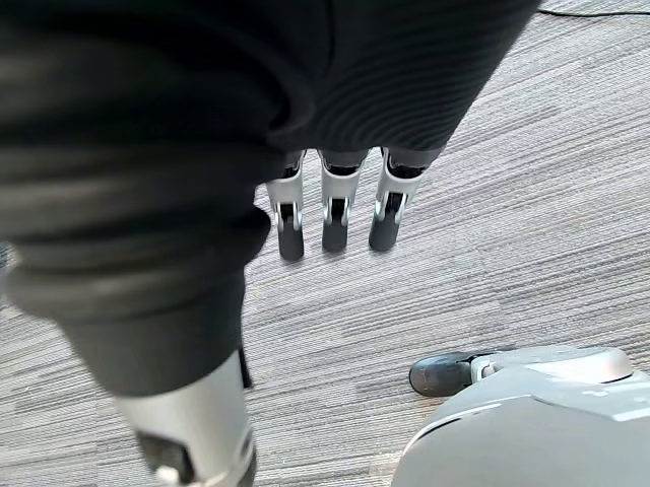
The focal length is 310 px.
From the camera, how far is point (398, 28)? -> The depth at point (398, 28) is 43 mm.
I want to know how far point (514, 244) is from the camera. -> The depth of point (514, 244) is 516 mm.
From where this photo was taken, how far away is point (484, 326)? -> Point (484, 326) sits 510 mm from the camera.
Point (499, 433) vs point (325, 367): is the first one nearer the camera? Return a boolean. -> True
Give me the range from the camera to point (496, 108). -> Point (496, 108) has a depth from the camera of 565 mm.
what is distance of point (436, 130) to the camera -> In this image, the depth of point (436, 130) is roughly 75 mm.
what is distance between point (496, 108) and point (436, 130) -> The estimated distance from point (436, 130) to point (496, 108) is 626 mm.
